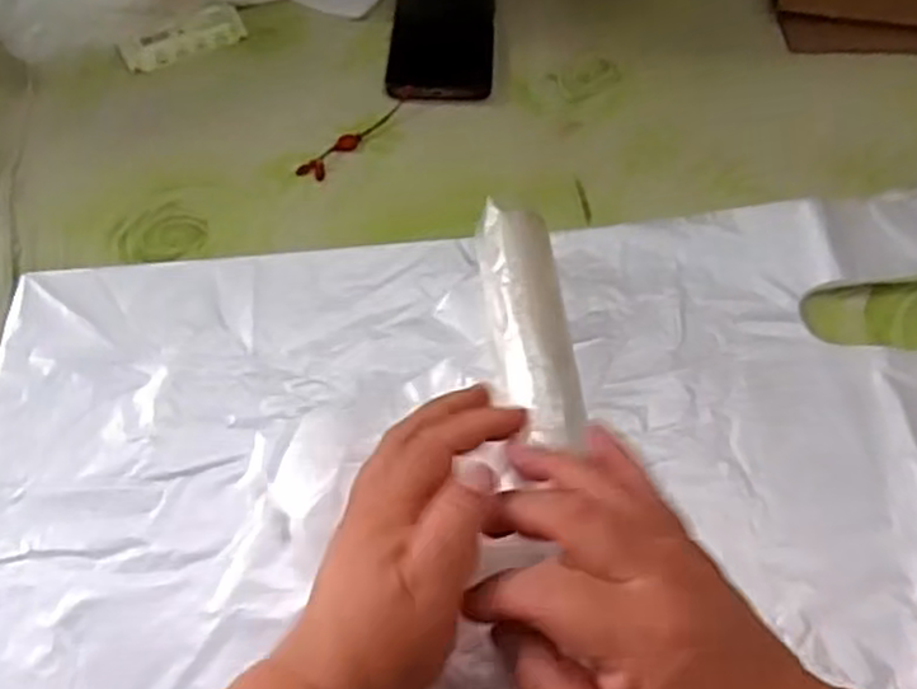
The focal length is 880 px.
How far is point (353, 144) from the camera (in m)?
0.616
